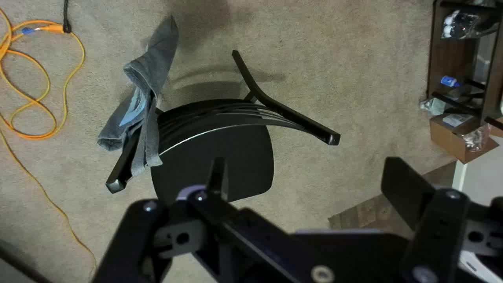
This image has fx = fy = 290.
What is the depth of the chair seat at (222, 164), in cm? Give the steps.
Real size: about 44.7 cm
Endpoints: (151, 176), (273, 157)
Apparent size = sqrt((273 - 151)^2 + (176 - 157)^2) = 123 px
Distance from the camera = focal length * real size / apparent size = 290 * 44.7 / 123 = 105.4 cm
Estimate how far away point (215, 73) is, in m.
1.364
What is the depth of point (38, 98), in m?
1.200
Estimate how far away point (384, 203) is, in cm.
229.9
